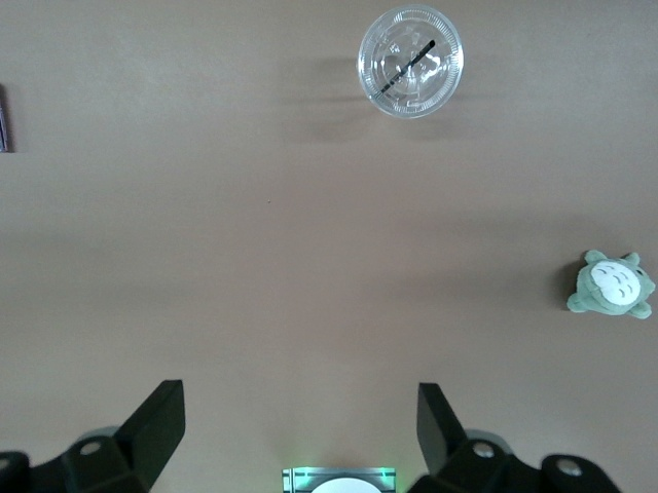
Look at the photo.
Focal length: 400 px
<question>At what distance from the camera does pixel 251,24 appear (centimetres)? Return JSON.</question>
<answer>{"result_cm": 48.7}</answer>
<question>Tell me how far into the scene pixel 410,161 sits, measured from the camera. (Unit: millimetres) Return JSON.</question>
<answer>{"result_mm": 530}</answer>
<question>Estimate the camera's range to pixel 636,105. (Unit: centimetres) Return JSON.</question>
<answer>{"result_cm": 50.8}</answer>
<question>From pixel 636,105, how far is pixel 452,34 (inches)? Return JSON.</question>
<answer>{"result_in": 11.1}</answer>
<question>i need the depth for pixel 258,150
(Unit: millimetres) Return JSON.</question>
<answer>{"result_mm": 527}</answer>
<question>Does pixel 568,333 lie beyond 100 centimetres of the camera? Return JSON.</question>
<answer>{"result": false}</answer>
